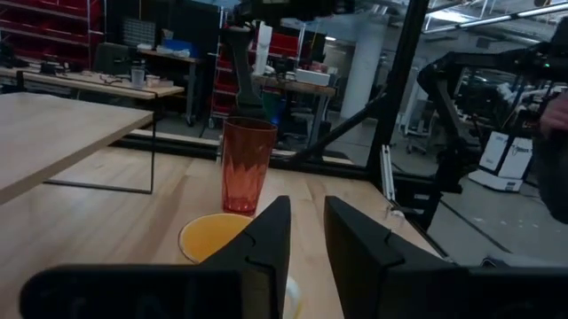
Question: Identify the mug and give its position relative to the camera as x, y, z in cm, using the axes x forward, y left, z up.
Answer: (28.8, 6.8, -7.6)

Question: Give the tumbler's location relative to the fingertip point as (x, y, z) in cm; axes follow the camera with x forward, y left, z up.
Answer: (37.0, 7.5, 0.9)

